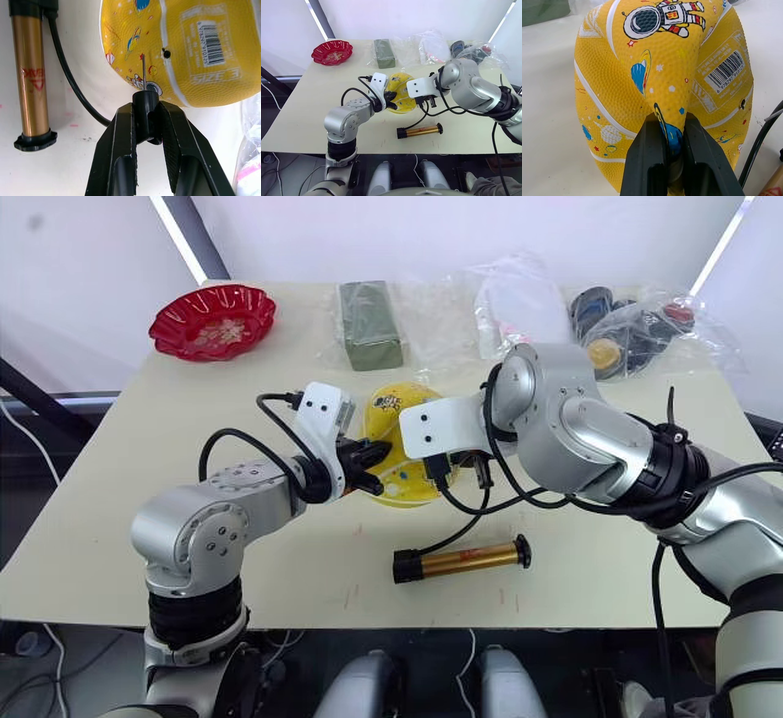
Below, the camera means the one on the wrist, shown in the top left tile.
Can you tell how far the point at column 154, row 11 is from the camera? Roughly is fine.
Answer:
Approximately 0.13 meters.
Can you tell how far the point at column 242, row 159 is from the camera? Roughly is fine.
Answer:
Approximately 0.36 meters.
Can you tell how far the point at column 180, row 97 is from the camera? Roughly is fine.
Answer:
Approximately 0.13 meters.
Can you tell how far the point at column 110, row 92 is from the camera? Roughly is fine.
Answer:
Approximately 0.22 meters.
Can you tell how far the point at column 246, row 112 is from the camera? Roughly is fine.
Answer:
Approximately 0.33 meters.
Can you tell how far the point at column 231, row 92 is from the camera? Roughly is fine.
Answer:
Approximately 0.11 meters.
